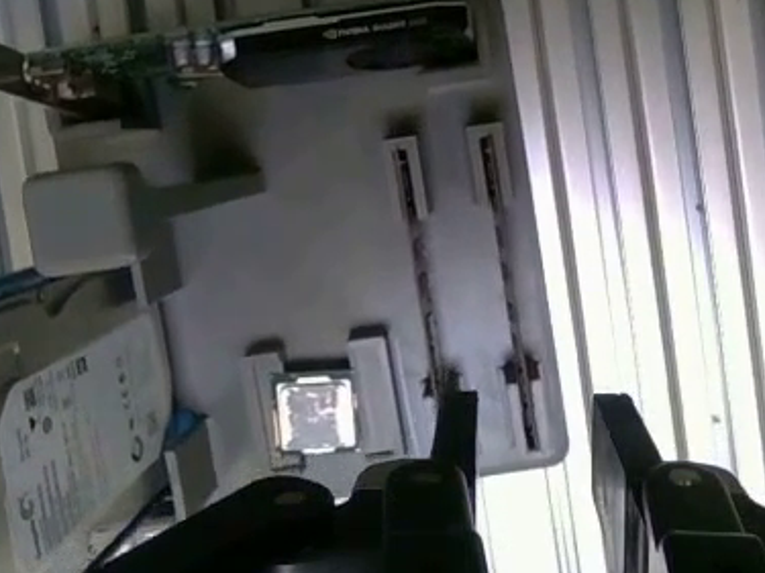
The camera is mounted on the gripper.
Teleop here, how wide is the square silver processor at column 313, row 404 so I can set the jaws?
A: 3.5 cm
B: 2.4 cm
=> A
